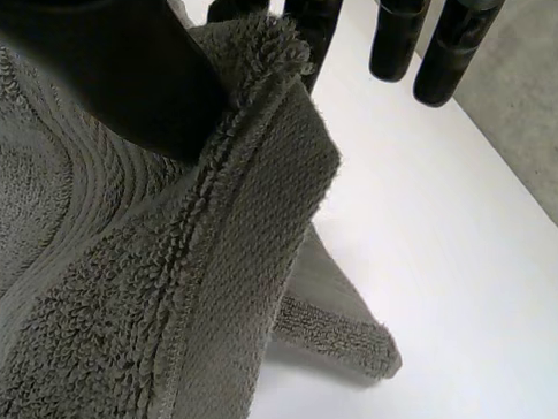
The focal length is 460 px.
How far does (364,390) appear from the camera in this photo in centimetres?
32.8

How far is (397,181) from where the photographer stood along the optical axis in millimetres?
486

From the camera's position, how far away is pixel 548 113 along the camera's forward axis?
0.65 m

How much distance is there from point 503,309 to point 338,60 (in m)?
0.34

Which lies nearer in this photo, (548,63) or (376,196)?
(376,196)

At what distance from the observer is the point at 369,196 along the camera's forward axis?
446 mm

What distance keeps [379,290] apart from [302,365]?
108mm

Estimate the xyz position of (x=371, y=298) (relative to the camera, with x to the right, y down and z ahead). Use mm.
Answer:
(75, 73, 378)

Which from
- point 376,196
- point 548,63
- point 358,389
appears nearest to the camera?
point 358,389

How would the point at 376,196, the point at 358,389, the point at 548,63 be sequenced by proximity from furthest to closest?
the point at 548,63 > the point at 376,196 > the point at 358,389

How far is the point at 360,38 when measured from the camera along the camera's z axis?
25.74 inches

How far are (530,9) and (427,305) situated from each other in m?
0.49

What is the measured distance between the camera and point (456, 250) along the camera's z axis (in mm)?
475

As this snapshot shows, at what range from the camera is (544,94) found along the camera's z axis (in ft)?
2.14

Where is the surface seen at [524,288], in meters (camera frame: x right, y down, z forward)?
(0.267, 0.086, 0.507)

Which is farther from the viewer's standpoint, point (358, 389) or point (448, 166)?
point (448, 166)

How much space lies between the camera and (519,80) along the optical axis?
672mm

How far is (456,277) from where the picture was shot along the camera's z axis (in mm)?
449

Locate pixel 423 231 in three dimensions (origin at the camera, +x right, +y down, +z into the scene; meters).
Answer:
(0.145, 0.022, 0.462)

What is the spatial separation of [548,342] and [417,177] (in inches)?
8.33

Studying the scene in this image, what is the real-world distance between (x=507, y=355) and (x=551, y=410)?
0.06 m

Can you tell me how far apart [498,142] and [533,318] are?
1.026 feet

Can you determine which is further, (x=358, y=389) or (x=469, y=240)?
(x=469, y=240)
